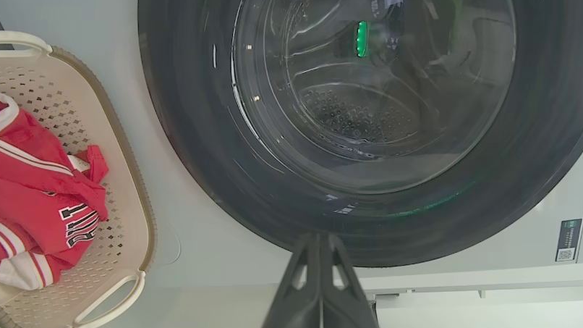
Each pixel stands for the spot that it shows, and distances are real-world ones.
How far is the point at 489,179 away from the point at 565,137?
0.280ft

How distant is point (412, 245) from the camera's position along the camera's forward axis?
0.42 metres

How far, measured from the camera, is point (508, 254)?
1.476 feet

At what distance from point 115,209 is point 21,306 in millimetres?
145

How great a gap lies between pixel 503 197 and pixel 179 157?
40.4 centimetres

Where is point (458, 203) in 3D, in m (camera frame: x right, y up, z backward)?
(0.201, -0.046, -0.411)

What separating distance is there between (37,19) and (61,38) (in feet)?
0.09

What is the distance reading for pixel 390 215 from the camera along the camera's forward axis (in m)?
0.44

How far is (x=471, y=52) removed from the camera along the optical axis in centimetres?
39.9

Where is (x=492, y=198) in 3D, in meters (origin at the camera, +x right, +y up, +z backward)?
(0.232, -0.039, -0.392)

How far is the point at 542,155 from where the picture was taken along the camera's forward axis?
14.15 inches

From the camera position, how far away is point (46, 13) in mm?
409

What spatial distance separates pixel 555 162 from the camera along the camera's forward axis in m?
0.35

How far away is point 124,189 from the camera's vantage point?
455mm
